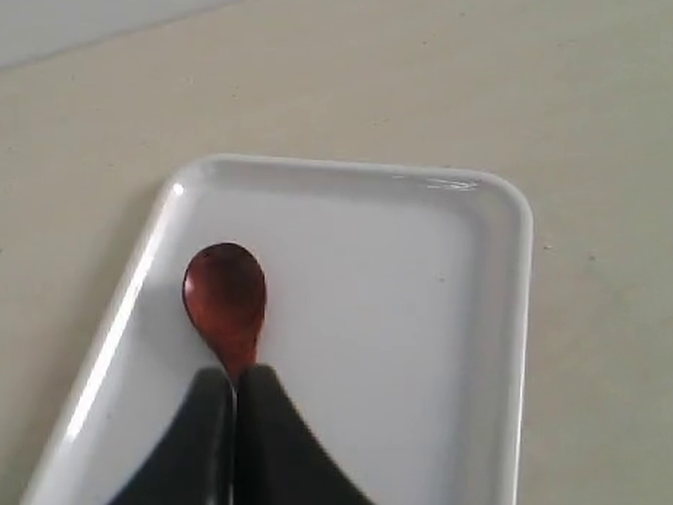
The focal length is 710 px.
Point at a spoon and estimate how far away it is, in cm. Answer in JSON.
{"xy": [223, 280], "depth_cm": 35.0}
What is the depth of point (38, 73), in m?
0.522
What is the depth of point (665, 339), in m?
0.308
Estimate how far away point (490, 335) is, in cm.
32.5
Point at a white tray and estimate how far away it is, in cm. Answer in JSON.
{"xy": [397, 268], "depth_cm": 35.7}
